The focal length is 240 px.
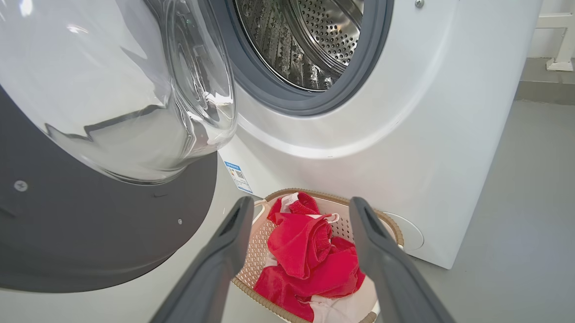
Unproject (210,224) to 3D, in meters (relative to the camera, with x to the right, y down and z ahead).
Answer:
(-0.241, 0.199, 0.752)

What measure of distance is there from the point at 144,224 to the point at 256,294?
220 millimetres

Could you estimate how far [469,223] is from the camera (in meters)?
0.354

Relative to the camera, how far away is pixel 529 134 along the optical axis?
0.726m

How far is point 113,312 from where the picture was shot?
57.7cm

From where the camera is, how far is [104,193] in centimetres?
22.3

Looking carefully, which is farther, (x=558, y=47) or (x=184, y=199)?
(x=558, y=47)

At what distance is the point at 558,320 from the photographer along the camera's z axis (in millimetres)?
349

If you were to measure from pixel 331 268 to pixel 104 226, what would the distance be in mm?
347

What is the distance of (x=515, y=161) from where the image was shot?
0.656 metres

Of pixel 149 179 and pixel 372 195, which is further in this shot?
pixel 372 195

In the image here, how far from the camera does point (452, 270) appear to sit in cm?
46.2

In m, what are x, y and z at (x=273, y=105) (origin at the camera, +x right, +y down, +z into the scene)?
(-0.028, -0.109, 0.487)

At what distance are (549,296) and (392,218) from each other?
1.038 ft

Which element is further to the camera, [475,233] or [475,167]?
[475,233]

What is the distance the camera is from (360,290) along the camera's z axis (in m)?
0.460

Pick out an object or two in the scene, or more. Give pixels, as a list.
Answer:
- drum (303, 37)

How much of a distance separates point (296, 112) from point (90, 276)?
1.229 ft
